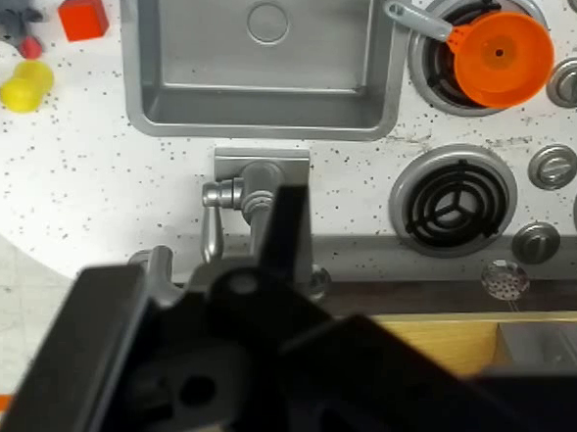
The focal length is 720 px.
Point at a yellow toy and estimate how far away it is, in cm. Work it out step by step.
Position in the image: (26, 87)
Edge pixels: (9, 110), (45, 63)
Apparent size = √((45 - 9)² + (110 - 63)²) = 59 px
True size ≈ 4.9 cm
Depth = focal length · true size / apparent size = 720 · 4.9 / 59 = 59.8 cm
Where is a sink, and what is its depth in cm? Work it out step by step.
Position in the image: (264, 129)
Edge pixels: (121, 35), (405, 43)
Apparent size = √((405 - 121)² + (43 - 35)²) = 284 px
True size ≈ 25.0 cm
Depth = focal length · true size / apparent size = 720 · 25.0 / 284 = 63.4 cm
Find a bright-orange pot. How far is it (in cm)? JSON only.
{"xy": [504, 58], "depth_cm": 64.5}
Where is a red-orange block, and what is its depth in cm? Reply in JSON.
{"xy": [84, 18], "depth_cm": 58.3}
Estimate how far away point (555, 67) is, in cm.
68.5
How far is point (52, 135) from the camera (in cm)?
66.1
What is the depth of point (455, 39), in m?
0.625
